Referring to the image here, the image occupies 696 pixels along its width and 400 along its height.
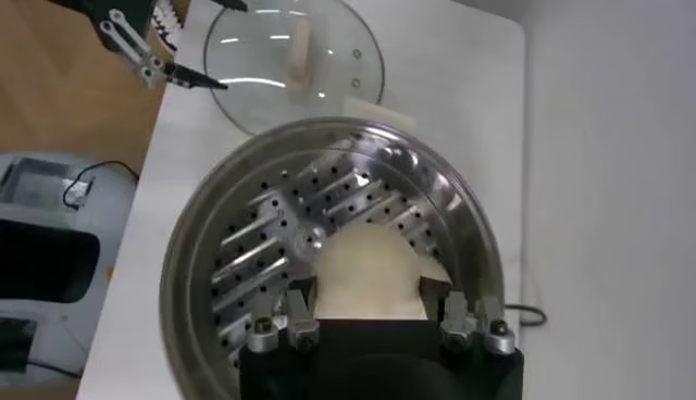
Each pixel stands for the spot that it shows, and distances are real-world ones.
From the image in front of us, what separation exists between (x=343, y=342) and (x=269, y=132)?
21.8 cm

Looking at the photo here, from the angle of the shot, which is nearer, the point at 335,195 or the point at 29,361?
the point at 335,195

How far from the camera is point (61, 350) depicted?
83.1 cm

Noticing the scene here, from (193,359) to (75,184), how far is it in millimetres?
891

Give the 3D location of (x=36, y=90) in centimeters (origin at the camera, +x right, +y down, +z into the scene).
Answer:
(-104.3, -36.6, 116.7)

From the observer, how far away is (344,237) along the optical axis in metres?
0.245

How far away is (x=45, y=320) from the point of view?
83.1 cm

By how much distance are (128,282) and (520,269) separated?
0.572 m

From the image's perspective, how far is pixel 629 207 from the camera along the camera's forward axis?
0.425m

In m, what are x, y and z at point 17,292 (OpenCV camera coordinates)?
(-0.749, 0.205, 0.793)

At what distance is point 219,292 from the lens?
0.339 metres

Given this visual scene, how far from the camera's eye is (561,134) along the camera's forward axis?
1.825 feet

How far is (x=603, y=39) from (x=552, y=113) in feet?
0.392

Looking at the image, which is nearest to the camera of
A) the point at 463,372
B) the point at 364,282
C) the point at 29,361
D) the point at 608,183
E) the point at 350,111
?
the point at 463,372

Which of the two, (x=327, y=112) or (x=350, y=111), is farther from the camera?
(x=327, y=112)

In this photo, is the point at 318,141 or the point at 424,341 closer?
the point at 424,341

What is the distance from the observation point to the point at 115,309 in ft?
1.464

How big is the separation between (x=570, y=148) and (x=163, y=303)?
564 millimetres

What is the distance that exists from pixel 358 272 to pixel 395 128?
0.535 ft

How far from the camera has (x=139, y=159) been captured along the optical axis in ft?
3.872

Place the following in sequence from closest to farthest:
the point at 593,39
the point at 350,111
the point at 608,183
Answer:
the point at 350,111, the point at 608,183, the point at 593,39

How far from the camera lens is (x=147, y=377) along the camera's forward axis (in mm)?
437

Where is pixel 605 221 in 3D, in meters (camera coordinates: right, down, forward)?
(0.325, 0.025, 0.453)
